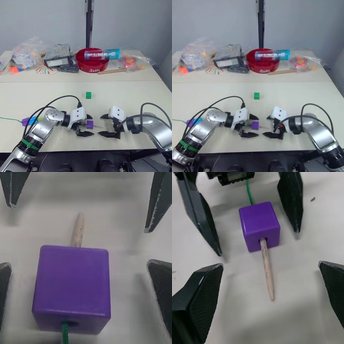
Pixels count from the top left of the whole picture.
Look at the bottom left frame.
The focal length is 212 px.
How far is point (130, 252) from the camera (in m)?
0.118
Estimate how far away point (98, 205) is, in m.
0.139
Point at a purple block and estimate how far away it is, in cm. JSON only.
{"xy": [72, 286], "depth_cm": 8.0}
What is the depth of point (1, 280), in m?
0.092
